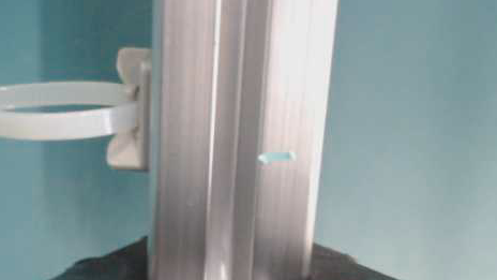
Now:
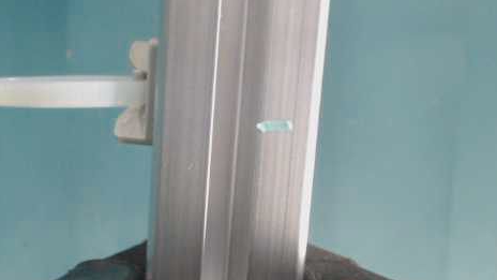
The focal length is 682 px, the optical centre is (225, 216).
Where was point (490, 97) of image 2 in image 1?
out of view
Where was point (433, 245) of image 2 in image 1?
out of view
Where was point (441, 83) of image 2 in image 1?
out of view
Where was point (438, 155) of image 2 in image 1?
out of view
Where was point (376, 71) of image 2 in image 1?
out of view
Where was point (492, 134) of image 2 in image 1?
out of view
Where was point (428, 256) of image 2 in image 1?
out of view
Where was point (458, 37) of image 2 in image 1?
out of view
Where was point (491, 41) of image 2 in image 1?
out of view
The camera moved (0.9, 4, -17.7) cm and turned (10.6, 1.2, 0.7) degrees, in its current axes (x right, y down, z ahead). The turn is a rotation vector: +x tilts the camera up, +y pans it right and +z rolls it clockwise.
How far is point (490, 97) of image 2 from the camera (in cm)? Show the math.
Match in image 1: out of view, so can't triangulate
Estimated depth: about 42.3 cm
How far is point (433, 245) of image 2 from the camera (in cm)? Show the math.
Match in image 1: out of view, so can't triangulate
Estimated depth: about 43.6 cm
